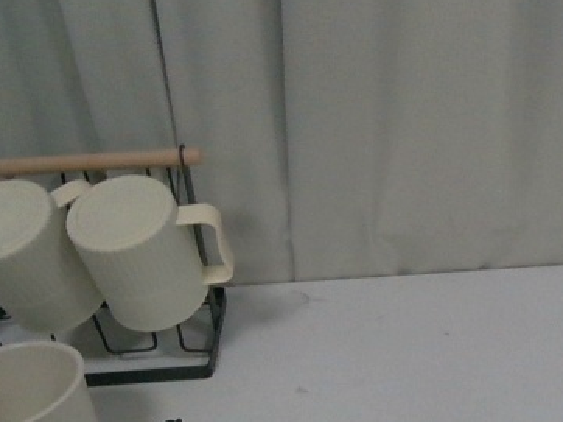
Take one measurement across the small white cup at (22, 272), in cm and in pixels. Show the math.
True span ≈ 11.0 cm
Opposite edges: (11, 181), (29, 327)
Span in pixels = √((29 − 11)² + (327 − 181)²) = 147 px
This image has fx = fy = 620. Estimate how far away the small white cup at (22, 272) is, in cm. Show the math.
Distance = focal length × true span ÷ span in pixels = 620 × 11.0 ÷ 147 = 46.4 cm
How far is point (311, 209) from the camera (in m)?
0.598
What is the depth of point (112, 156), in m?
0.495
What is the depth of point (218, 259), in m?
0.628
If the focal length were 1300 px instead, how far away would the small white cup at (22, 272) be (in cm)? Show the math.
Distance = focal length × true span ÷ span in pixels = 1300 × 11.0 ÷ 147 = 97.3 cm
